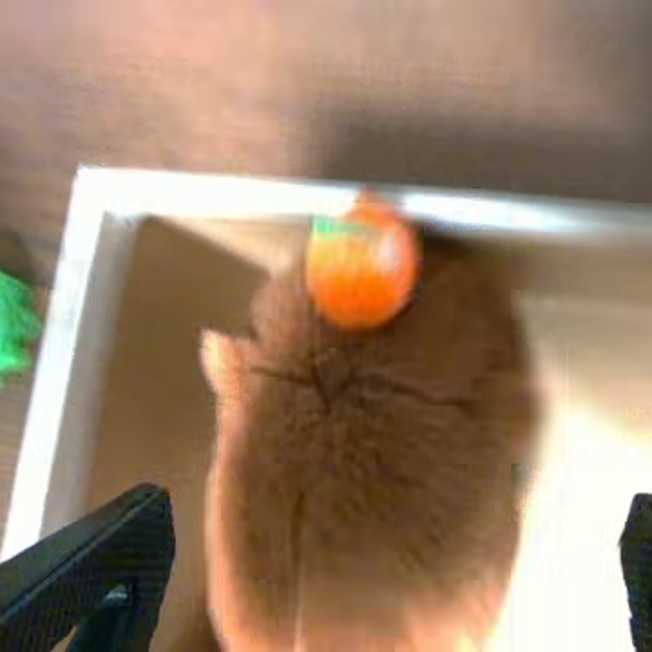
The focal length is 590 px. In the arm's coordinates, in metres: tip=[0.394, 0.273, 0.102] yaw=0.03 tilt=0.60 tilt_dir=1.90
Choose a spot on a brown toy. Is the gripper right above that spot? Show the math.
Brown toy: at (359, 471)
Where the gripper would land: (403, 523)
Gap right in the picture: about -0.009 m
Gap up in the picture: about 0.008 m
Picture right, in the arm's axes = (cos(yaw), sin(yaw)) = (cos(0.03), sin(0.03)) = (1.000, 0.030)
Picture up, in the arm's axes = (-sin(yaw), cos(yaw)) = (-0.030, 1.000)
Move = gap right * picture right + gap up * picture up = -0.009 * (1.000, 0.030) + 0.008 * (-0.030, 1.000) = (-0.009, 0.008) m
New position = tip + move = (0.394, 0.273) + (-0.009, 0.008) = (0.385, 0.281) m
Length of the move = sqrt((-0.009)^2 + 0.008^2) = 0.012 m
Lined up (within 0.02 m)? 0.012 < 0.02, so yes
